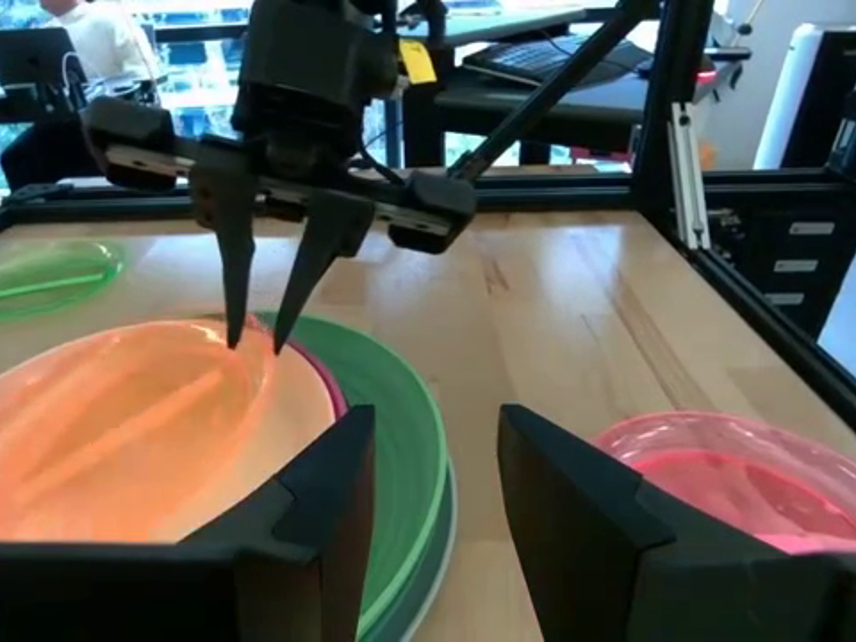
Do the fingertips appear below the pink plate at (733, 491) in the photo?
No.
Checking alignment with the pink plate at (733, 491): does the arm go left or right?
Right for the pink plate.
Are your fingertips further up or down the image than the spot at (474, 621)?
The fingertips are further up in the image.
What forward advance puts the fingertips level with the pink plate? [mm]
Something like 148 mm.
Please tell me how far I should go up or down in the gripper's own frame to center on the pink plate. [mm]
121 mm down.
